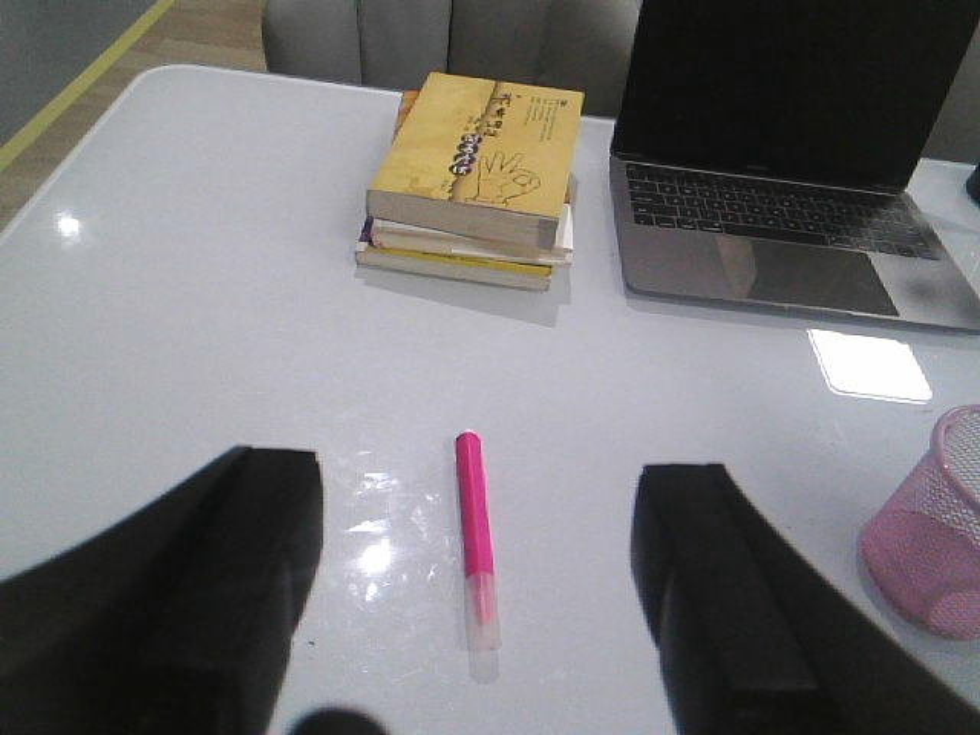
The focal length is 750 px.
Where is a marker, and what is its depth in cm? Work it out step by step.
Position in the image: (478, 547)
Edges: (469, 432), (484, 649)
Size in pixels = √((484 − 469)² + (649 − 432)²) = 218 px
Actual size ≈ 12.5 cm
Distance = focal length × actual size / size in pixels = 750 × 12.5 / 218 = 43.0 cm
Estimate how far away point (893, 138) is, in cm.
72.9
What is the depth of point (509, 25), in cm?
101.0
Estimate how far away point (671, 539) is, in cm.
9.0
